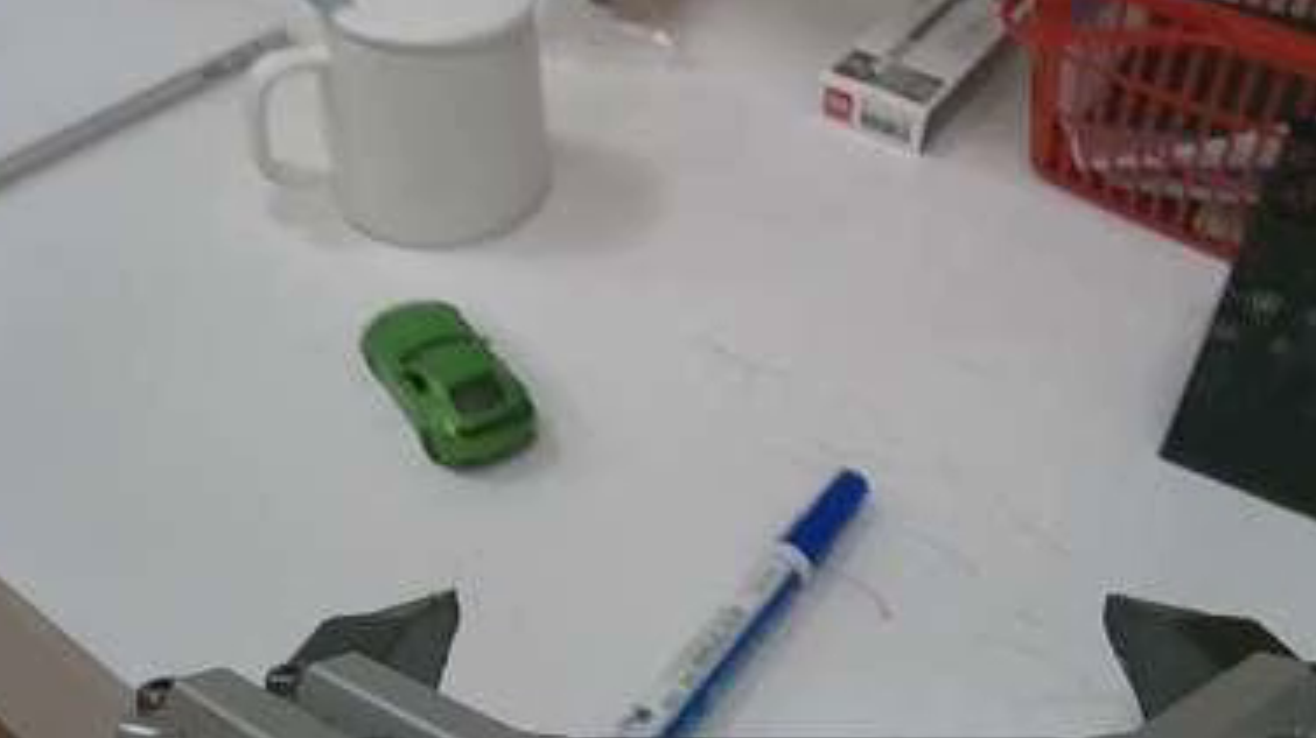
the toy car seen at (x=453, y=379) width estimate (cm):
4
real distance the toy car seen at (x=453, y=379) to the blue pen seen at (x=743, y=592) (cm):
12
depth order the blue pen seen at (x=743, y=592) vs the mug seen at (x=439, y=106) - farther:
mug
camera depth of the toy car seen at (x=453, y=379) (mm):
468
